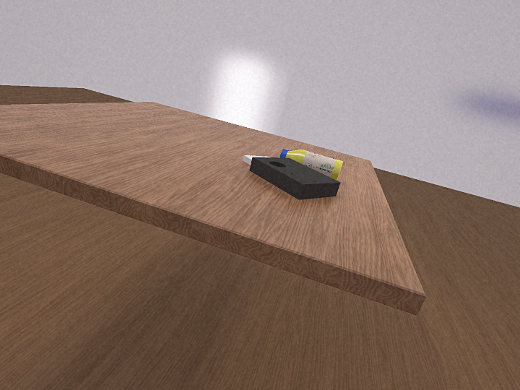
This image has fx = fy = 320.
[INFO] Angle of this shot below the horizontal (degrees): 20
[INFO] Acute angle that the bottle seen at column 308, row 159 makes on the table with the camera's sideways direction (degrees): 19
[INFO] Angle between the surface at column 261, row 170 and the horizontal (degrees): 90
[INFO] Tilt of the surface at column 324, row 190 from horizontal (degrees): 90
